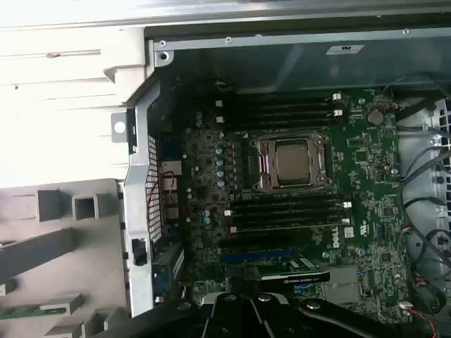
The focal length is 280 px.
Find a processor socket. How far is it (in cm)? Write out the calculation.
Position in the image: (292, 162)
Opposite edges: (259, 164), (324, 159)
Apparent size = √((324 − 259)² + (164 − 159)²) = 65 px
True size ≈ 8.3 cm
Depth = focal length × true size ÷ apparent size = 280 × 8.3 ÷ 65 = 35.8 cm
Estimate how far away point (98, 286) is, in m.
0.361
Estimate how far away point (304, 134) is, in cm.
35.9
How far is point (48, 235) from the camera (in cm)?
31.6
